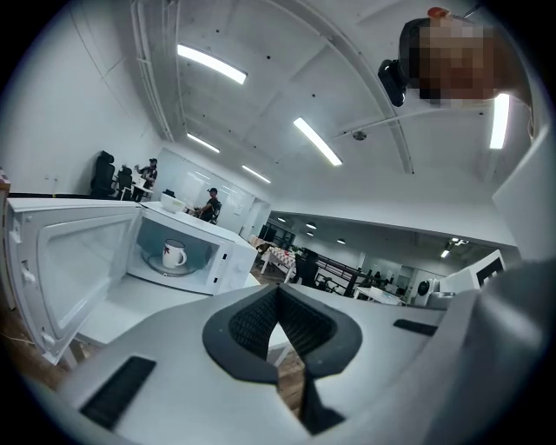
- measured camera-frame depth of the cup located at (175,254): 1.3 feet.
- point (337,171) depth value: 11.8 feet.
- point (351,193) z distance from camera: 10.2 feet.
